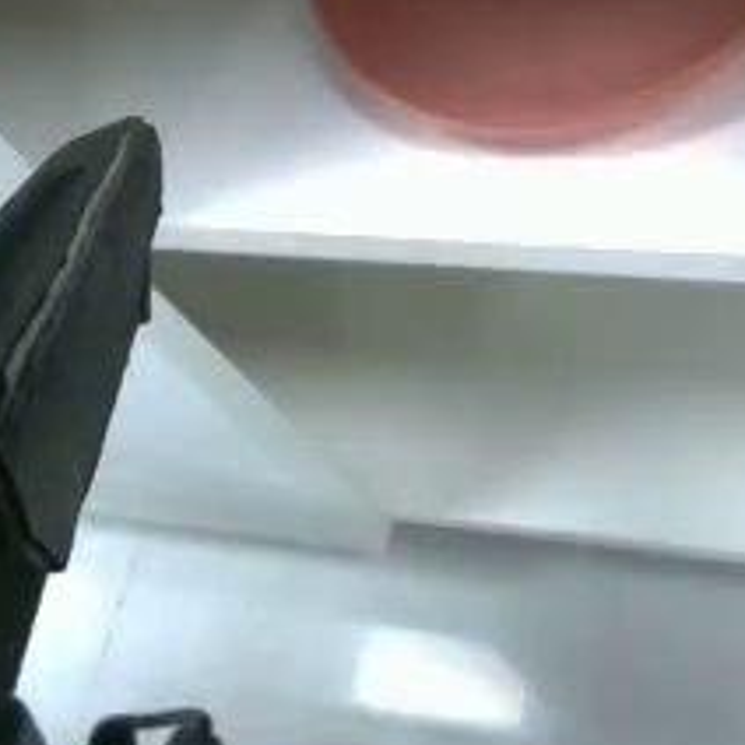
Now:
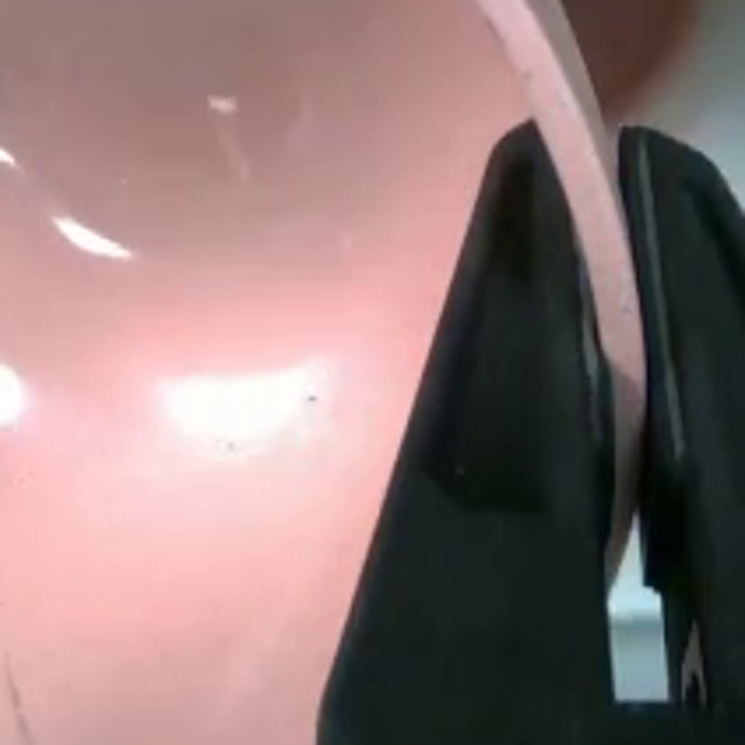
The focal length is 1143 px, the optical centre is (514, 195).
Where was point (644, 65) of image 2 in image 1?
out of view
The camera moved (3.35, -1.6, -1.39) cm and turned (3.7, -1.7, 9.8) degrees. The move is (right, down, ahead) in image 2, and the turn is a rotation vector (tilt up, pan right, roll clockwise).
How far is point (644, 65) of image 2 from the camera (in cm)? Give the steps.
In image 1: out of view, so can't triangulate
Depth ≈ 36.0 cm
